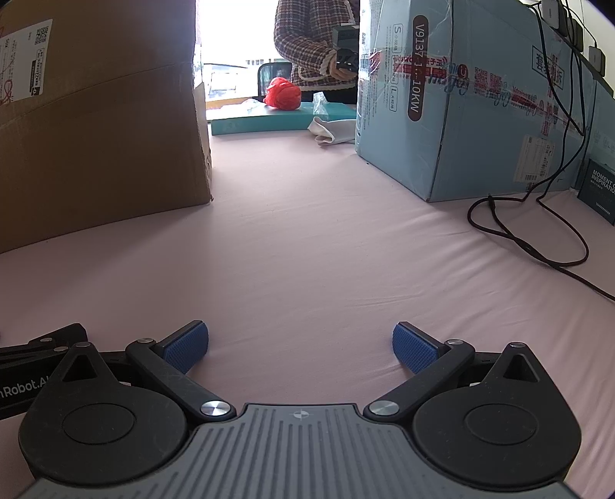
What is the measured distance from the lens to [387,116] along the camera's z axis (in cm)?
30.2

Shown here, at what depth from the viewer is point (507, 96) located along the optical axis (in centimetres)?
22.9

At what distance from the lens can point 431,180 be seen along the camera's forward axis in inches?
10.63

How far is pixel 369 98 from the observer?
0.324m

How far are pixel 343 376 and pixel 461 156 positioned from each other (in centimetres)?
25.9

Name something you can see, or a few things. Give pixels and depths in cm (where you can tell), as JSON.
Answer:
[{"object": "teal flat box", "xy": [277, 117], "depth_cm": 50.8}, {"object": "pink cover", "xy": [308, 250], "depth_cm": 21.6}, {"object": "white cloth", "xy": [331, 131], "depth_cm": 44.9}, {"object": "checked jacket", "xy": [308, 42]}, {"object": "large light-blue carton", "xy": [461, 115], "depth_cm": 23.1}]

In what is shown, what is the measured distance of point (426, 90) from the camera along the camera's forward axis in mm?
230

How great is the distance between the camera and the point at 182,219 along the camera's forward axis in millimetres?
254

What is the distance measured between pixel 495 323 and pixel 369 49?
337mm

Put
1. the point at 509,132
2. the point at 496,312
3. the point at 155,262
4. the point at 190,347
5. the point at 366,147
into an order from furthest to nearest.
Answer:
the point at 366,147 > the point at 509,132 > the point at 155,262 > the point at 496,312 > the point at 190,347

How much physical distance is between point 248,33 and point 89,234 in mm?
3314

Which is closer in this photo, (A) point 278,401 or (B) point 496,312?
(A) point 278,401

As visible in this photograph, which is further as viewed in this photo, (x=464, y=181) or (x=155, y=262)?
(x=464, y=181)

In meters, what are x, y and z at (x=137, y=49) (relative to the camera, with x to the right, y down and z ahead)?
(-0.133, -0.172, 0.162)

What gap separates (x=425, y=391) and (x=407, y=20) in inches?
12.66

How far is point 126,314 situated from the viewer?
0.161 metres

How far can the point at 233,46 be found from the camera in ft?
8.193

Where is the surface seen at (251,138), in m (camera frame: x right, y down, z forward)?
(-0.088, -0.217, 0.488)
